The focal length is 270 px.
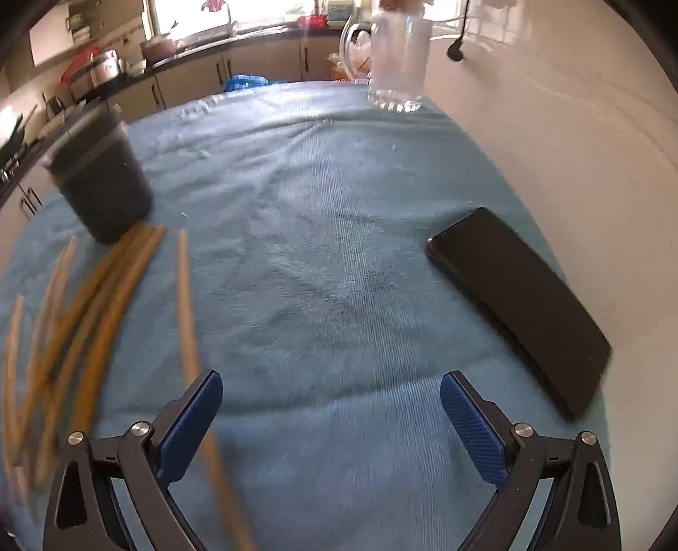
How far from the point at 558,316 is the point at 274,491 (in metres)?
0.200

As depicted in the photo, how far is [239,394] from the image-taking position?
0.388ft

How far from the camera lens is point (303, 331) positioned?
140 mm

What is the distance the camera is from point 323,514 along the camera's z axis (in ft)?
0.279

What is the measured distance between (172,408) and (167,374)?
6.0 cm

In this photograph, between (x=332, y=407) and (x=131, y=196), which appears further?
(x=131, y=196)

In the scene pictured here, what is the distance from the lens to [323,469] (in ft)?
0.325

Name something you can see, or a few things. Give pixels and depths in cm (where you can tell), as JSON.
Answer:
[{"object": "clear glass pitcher", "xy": [395, 59]}, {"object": "black phone", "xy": [516, 299], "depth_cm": 14.4}, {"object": "cloth", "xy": [337, 237], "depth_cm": 17.7}]

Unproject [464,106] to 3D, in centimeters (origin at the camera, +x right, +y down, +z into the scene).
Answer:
(27.0, -36.8, 44.6)

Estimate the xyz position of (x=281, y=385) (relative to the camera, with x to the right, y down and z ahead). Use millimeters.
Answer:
(-28, 54, 122)

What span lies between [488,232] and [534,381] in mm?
110

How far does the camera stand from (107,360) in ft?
0.391

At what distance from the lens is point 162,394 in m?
0.113

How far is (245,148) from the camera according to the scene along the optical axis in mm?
247

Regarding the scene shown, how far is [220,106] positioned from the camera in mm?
340

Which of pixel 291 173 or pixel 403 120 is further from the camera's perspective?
pixel 403 120

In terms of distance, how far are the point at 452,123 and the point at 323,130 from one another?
19.0cm

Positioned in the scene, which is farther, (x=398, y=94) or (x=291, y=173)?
(x=398, y=94)
